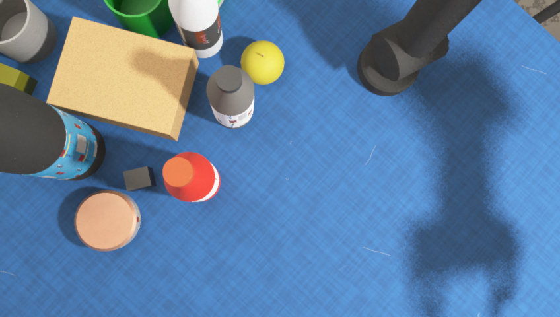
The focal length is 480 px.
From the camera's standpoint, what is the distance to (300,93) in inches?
28.93

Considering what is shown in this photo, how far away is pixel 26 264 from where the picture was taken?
68.5cm

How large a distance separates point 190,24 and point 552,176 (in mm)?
592

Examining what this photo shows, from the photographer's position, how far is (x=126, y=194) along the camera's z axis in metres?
0.697

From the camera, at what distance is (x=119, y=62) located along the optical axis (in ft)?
2.128

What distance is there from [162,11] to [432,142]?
17.46 inches

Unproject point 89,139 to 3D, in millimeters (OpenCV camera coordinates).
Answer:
(-253, -25, 636)

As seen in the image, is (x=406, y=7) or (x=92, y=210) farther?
(x=406, y=7)

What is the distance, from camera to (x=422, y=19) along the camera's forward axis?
1.706 ft

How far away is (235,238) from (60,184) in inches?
10.49

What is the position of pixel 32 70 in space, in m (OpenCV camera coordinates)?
(-0.366, -0.130, 0.710)

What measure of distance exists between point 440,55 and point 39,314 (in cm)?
65.8

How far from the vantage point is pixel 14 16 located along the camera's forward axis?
0.711 metres

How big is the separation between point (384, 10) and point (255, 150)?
0.987ft

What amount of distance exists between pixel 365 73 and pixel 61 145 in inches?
16.70

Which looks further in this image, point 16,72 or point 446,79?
point 446,79

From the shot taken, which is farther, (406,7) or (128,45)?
(406,7)

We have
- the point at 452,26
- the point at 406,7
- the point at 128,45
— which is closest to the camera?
the point at 452,26

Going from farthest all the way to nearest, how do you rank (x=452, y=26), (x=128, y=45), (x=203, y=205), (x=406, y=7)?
1. (x=406, y=7)
2. (x=203, y=205)
3. (x=128, y=45)
4. (x=452, y=26)

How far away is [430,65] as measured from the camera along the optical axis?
753 millimetres

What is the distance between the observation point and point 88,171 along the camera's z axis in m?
0.672

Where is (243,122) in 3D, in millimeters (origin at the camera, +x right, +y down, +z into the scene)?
(-53, -52, 688)

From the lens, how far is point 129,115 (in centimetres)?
64.3
